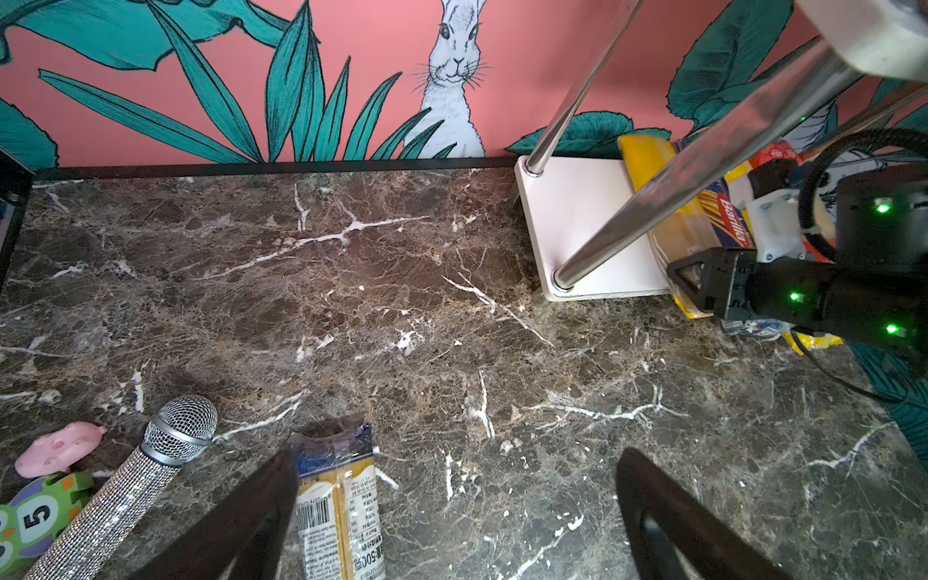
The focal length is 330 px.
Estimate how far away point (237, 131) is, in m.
0.421
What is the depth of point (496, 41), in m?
0.398
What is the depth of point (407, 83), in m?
0.418
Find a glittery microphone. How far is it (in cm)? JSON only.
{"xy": [181, 427], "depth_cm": 27.8}
